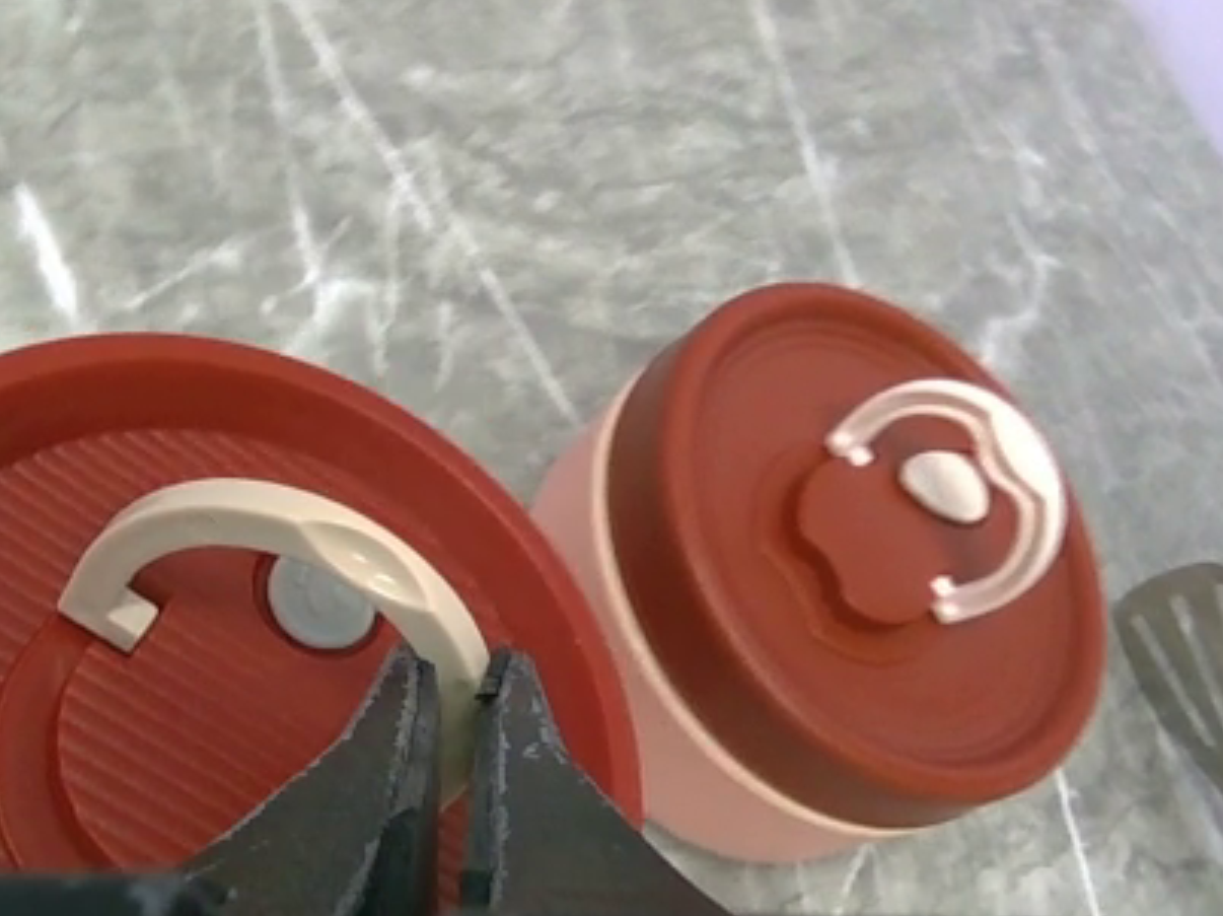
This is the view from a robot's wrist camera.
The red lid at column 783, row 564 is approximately 0.080 metres in width.
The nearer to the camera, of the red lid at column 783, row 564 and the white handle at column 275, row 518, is the white handle.
